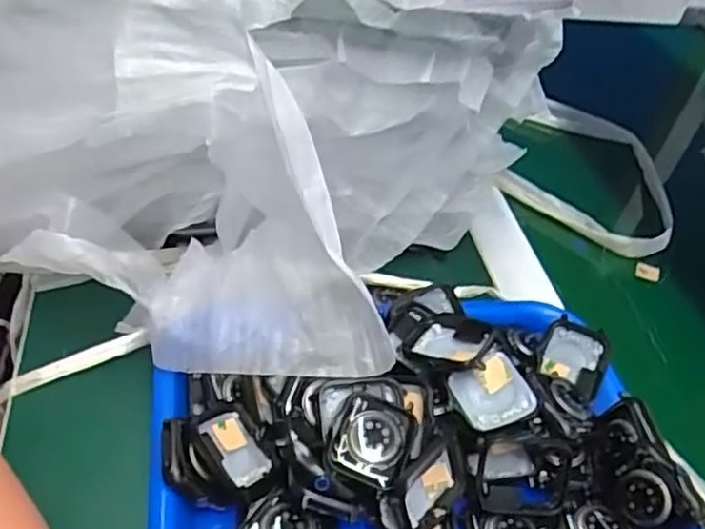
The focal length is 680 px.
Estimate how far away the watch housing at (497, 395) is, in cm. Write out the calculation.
Edges: (489, 350), (529, 418)
True span ≈ 3.9 cm
Span in the image = √((529 − 489)² + (418 − 350)²) = 79 px
Distance from the camera = focal length × true span / span in the image = 680 × 3.9 / 79 = 33.6 cm
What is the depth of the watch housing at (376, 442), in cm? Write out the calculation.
Edges: (390, 403), (354, 480)
True span ≈ 3.9 cm
Span in the image = √((390 − 354)² + (480 − 403)²) = 85 px
Distance from the camera = focal length × true span / span in the image = 680 × 3.9 / 85 = 31.2 cm
